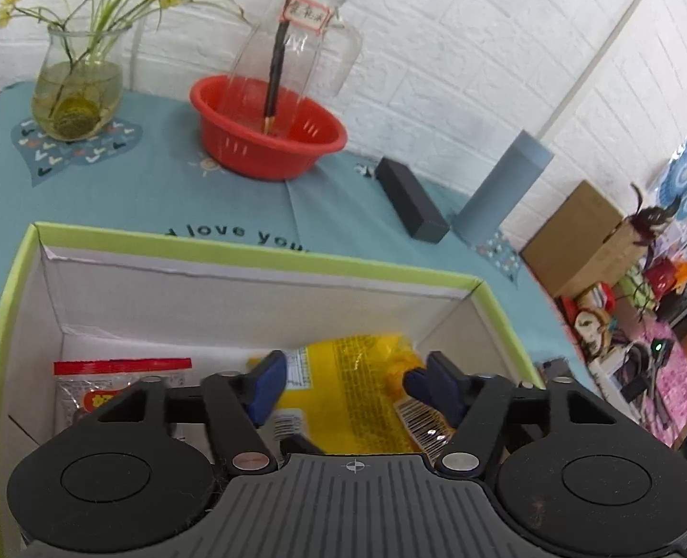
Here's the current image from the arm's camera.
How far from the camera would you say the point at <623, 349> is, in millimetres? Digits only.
581

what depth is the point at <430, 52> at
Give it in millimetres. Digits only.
426

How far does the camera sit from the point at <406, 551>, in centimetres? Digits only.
4.0

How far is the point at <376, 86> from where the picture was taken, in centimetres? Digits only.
45.8

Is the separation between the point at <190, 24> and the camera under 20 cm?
no

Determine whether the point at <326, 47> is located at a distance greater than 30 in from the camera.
no

